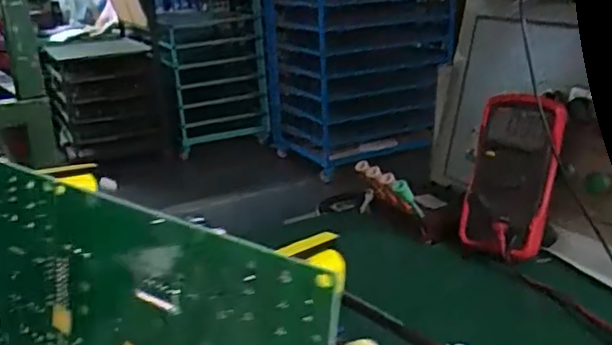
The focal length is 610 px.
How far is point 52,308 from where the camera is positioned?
9.25 inches

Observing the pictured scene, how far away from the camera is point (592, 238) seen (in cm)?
71.9

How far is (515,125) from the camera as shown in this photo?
0.738 metres

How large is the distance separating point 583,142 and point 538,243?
13.4 cm

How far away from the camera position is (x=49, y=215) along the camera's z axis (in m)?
0.227

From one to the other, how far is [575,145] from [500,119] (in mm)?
92

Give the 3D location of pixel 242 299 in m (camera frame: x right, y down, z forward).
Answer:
(-0.018, 0.036, 0.176)

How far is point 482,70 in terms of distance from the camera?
923mm

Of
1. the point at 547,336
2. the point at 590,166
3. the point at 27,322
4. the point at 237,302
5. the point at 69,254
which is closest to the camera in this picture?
the point at 237,302

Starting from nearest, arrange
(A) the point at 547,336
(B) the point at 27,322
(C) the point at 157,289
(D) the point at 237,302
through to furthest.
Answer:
1. (D) the point at 237,302
2. (C) the point at 157,289
3. (B) the point at 27,322
4. (A) the point at 547,336

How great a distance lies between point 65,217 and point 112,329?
0.044 metres

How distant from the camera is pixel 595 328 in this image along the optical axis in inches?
23.25

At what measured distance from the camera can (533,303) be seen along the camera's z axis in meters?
0.643

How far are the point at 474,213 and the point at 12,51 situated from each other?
53.8 cm

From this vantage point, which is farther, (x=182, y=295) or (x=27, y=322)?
(x=27, y=322)

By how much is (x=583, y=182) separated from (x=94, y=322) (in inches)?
25.52

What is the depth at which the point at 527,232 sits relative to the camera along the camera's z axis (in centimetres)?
71.7

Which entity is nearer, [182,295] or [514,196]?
[182,295]

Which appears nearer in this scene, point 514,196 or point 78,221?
point 78,221

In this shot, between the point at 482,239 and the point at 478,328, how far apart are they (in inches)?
6.95

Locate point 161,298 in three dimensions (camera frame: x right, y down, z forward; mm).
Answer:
(-47, 41, 197)

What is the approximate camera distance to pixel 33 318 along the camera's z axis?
0.796ft

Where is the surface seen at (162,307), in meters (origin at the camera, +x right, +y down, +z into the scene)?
(-0.046, 0.044, 0.198)
